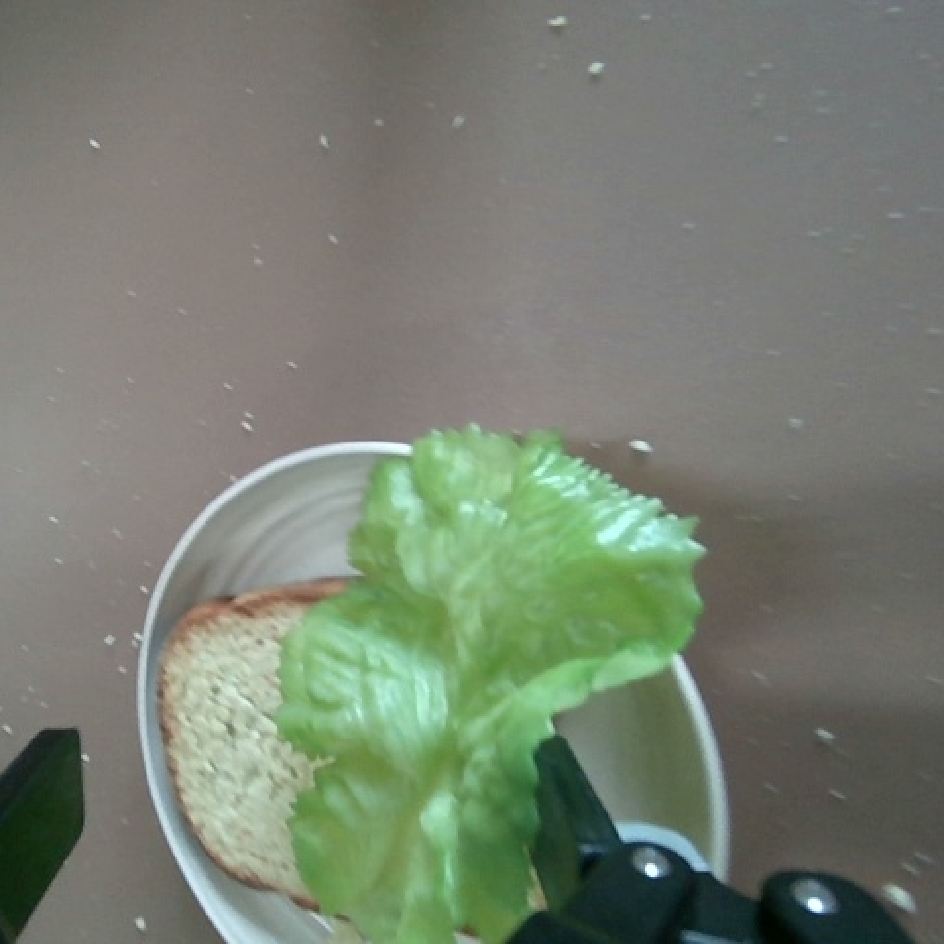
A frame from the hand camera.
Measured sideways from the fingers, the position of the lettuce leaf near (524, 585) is 0.043 metres to the right.
